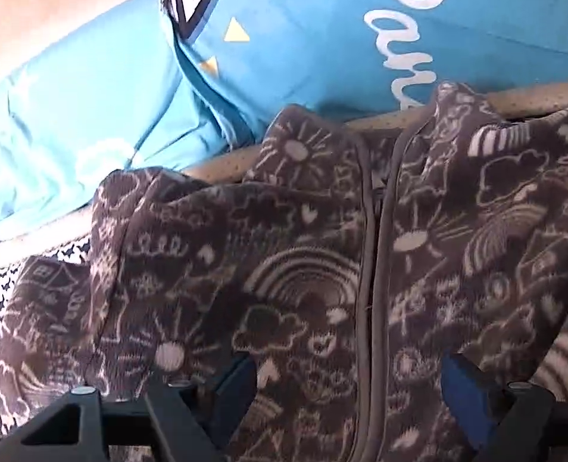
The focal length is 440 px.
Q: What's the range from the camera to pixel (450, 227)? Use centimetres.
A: 22.2 cm.
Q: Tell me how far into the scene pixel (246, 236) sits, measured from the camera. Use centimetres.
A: 25.5 cm.
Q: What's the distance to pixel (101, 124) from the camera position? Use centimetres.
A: 38.0 cm.
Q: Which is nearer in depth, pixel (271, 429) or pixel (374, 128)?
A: Pixel (271, 429).
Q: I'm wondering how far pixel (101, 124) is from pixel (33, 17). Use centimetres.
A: 65.4 cm.
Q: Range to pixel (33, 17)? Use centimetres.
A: 76.7 cm.
